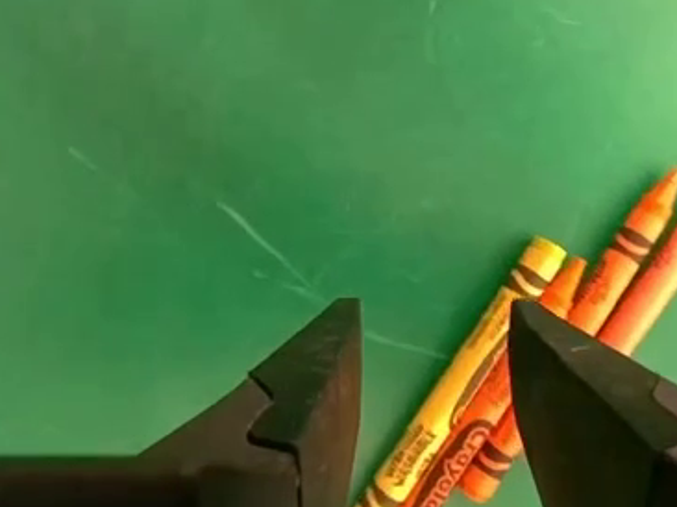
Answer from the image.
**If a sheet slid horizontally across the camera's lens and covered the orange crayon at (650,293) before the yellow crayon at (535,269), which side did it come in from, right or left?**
Right.

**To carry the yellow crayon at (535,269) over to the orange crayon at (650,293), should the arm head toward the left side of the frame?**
No.

